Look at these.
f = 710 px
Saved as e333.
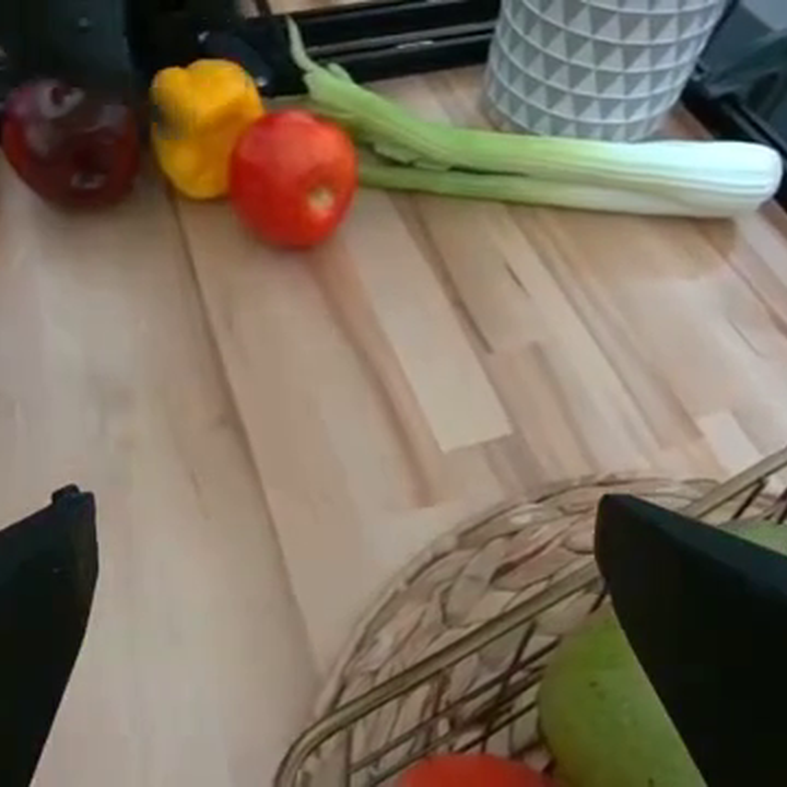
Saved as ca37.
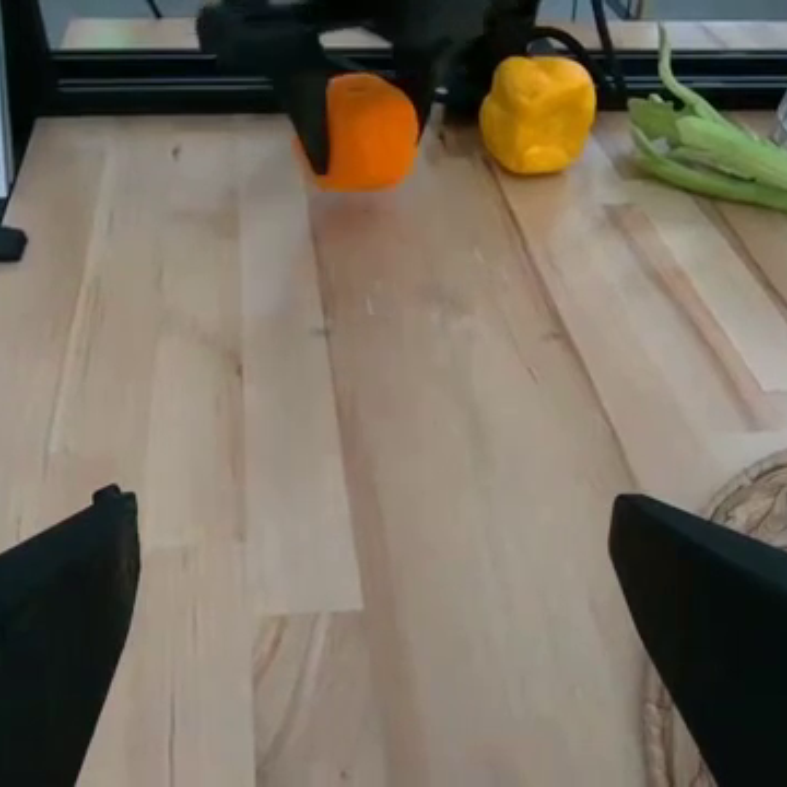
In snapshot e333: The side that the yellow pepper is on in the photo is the left.
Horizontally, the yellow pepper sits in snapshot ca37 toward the right.
